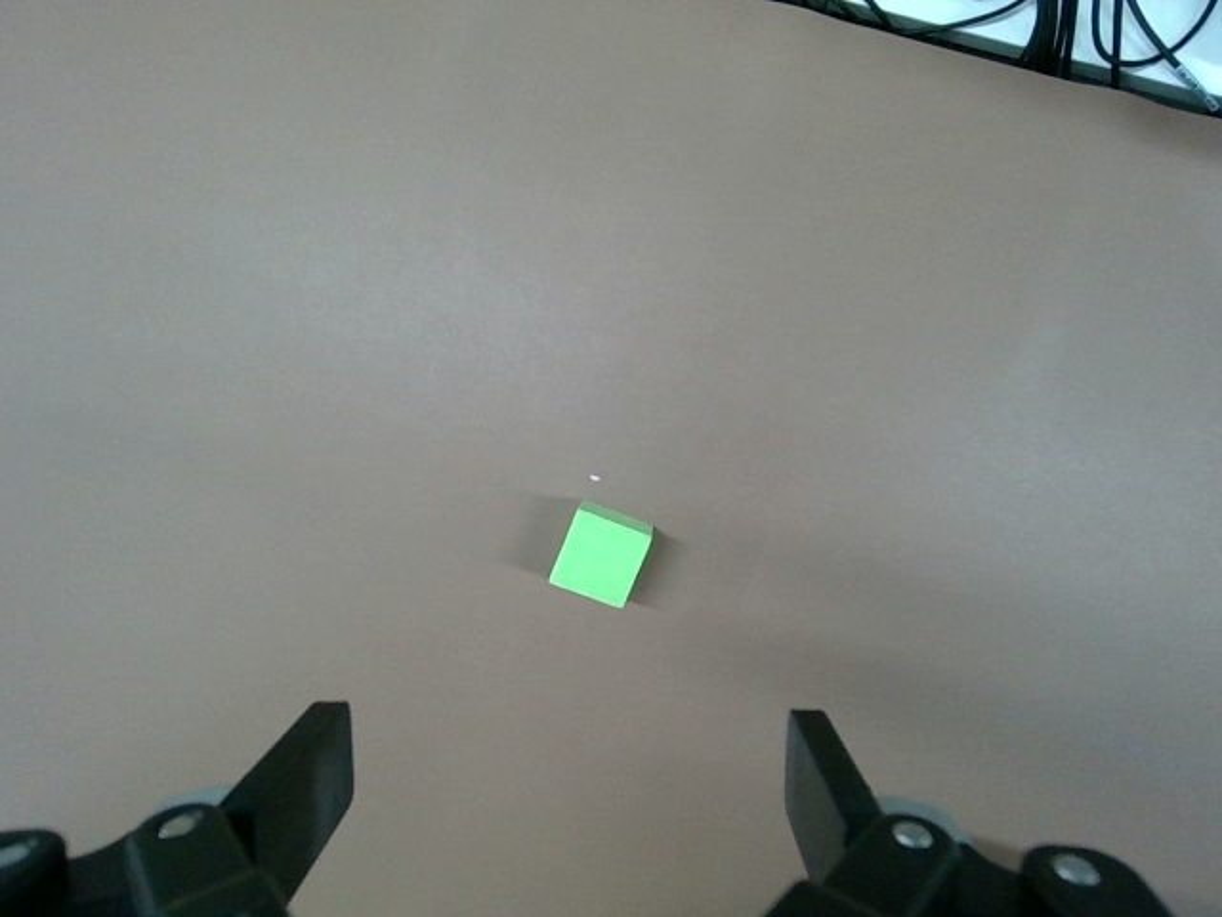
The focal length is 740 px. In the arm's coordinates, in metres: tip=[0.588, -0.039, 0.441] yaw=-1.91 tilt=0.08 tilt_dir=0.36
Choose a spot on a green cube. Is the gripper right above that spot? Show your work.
Green cube: at (604, 549)
Where the gripper would land: (632, 537)
Offset right in the picture ≈ -0.021 m
Offset up in the picture ≈ -0.009 m
Picture right, in the arm's axes = (cos(yaw), sin(yaw)) = (cos(-1.91), sin(-1.91)) = (-0.333, -0.943)
Picture up, in the arm's axes = (-sin(yaw), cos(yaw)) = (0.943, -0.333)
Move = offset right × picture right + offset up × picture up = -0.021 × (-0.333, -0.943) + (-0.009) × (0.943, -0.333) = (-0.001, 0.023) m
Goal = tip + move = (0.588, -0.039) + (-0.001, 0.023) = (0.587, -0.016) m
Length of the move = √((-0.001)² + 0.023²) = 0.023 m
Lined up (within 0.02 m)? 0.023 ≥ 0.02, so no
